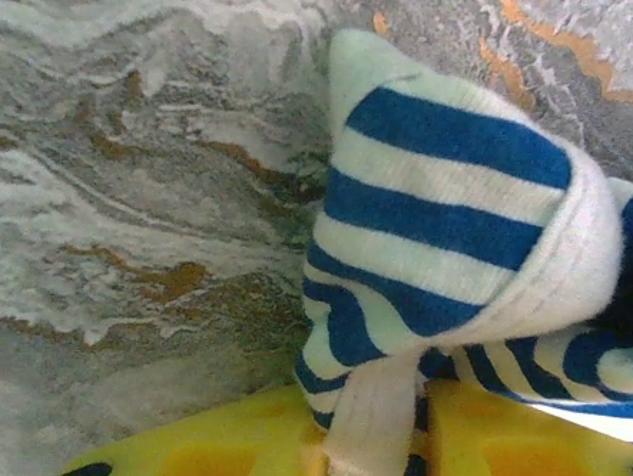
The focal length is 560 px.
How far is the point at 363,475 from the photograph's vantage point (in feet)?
0.244

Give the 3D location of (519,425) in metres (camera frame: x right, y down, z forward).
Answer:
(0.026, 0.024, 0.072)

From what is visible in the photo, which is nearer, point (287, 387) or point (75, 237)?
point (75, 237)

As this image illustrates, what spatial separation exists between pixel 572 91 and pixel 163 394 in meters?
0.071

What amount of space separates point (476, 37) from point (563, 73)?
0.016 meters

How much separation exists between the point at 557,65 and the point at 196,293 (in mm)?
57

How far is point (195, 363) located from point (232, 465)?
1.5 cm

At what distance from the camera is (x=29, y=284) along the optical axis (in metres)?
0.066

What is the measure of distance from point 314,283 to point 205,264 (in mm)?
14

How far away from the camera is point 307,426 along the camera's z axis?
0.075 meters

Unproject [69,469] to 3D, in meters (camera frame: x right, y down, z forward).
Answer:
(-0.027, 0.026, 0.066)

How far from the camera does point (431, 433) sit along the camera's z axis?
74mm

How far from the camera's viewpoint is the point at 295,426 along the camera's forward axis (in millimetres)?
75

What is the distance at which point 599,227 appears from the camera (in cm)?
4.9

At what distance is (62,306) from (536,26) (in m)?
0.068

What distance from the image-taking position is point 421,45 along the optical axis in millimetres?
65

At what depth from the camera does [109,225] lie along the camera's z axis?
65mm

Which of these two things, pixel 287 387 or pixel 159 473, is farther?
pixel 287 387

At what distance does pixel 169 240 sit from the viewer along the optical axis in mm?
68

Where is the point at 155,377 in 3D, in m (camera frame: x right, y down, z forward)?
(-0.022, 0.019, 0.079)
